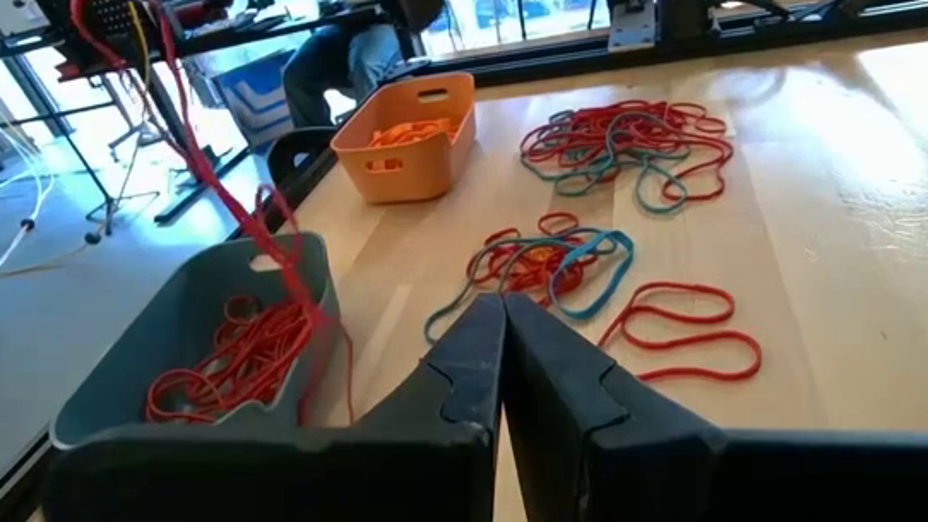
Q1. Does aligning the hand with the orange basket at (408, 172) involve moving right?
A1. no

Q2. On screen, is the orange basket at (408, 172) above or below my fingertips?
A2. above

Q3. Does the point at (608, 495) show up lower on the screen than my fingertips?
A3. yes

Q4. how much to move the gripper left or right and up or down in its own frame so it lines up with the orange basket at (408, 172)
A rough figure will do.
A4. left 0.05 m and down 0.06 m

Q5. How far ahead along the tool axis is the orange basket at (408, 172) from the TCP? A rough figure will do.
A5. approx. 0.34 m

